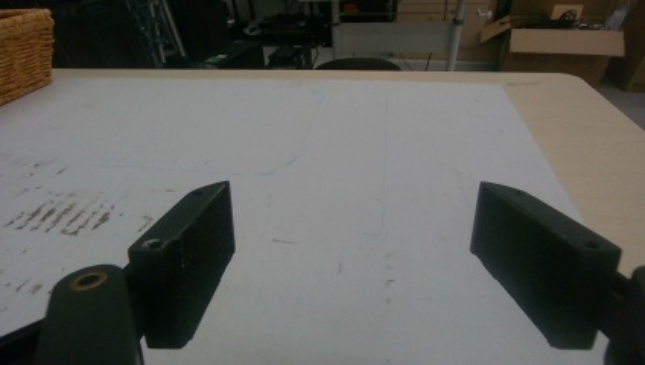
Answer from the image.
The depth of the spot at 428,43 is 63.7 inches.
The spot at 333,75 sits 17.8 inches from the camera.
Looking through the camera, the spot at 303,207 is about 8.9 inches away.
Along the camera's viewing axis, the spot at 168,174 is 10.5 inches out.
